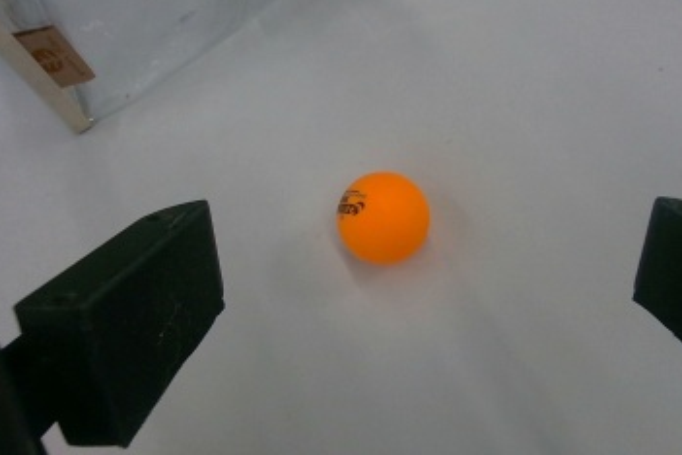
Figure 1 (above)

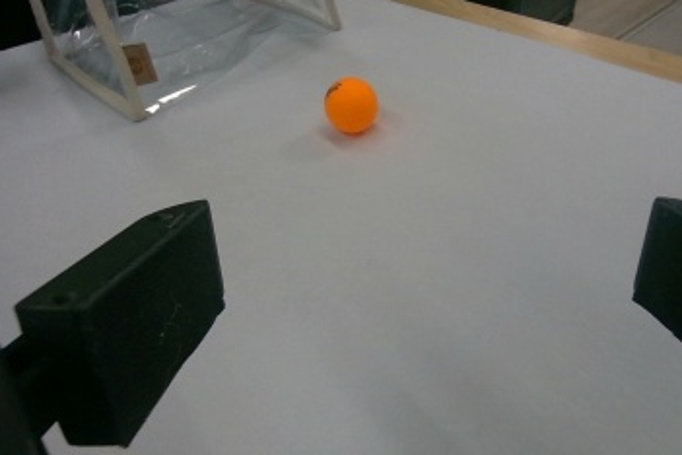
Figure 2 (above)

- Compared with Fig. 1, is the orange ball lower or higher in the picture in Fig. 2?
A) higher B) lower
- A
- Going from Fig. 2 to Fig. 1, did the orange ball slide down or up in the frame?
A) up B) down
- B
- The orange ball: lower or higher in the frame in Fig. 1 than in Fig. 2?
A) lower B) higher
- A
